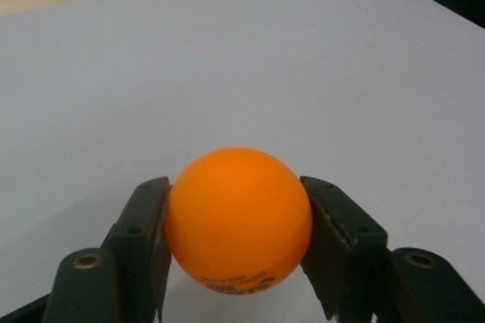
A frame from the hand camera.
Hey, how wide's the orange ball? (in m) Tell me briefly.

Maybe 0.033m.

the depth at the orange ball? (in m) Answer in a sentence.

The orange ball sits about 0.065m away.

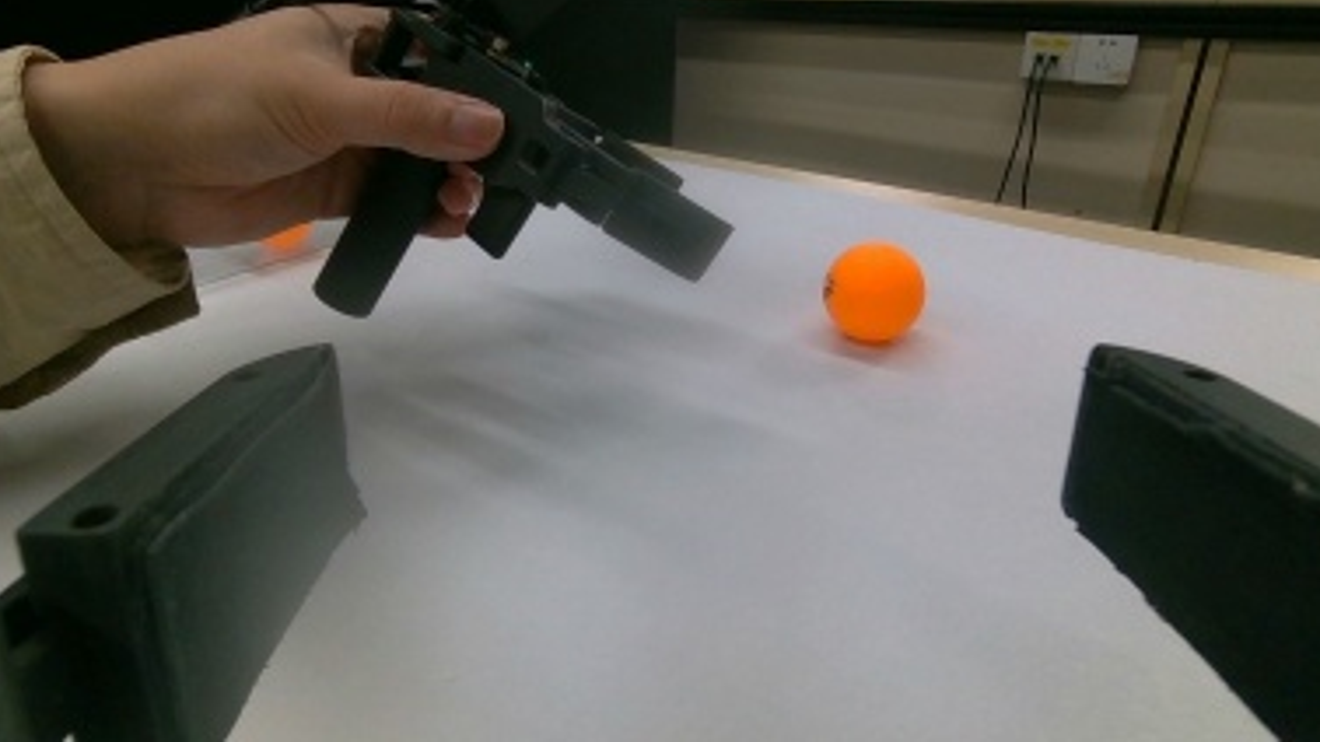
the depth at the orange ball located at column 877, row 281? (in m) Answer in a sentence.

The orange ball located at column 877, row 281 sits about 0.291m away.

